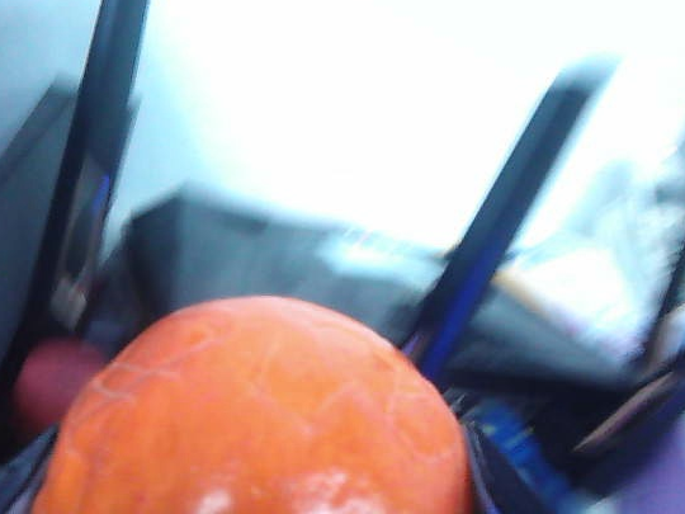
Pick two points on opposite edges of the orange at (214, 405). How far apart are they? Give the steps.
Physical size ≈ 6.0 cm
Edges: (71, 405), (447, 405)
Size in the image = 447 − 71 = 376 px
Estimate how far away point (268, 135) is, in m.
0.478
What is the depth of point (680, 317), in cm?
39.0
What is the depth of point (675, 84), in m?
0.519
